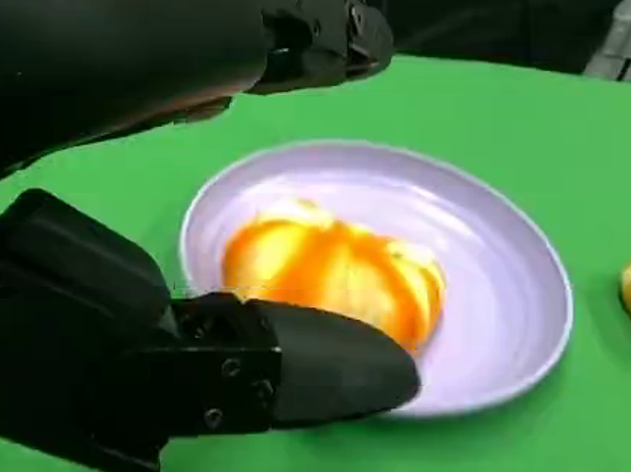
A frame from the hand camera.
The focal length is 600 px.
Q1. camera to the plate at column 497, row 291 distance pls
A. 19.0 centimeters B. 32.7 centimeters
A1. B

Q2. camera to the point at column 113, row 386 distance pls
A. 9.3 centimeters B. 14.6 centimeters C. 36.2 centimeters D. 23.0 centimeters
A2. A

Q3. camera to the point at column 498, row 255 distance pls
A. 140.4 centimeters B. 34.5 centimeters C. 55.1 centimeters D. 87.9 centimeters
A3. B

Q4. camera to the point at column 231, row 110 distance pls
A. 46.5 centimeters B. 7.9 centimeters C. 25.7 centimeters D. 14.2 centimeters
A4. A

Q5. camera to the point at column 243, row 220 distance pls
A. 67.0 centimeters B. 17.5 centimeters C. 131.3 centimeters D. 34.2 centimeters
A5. D

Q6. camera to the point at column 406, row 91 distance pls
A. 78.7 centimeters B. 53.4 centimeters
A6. B

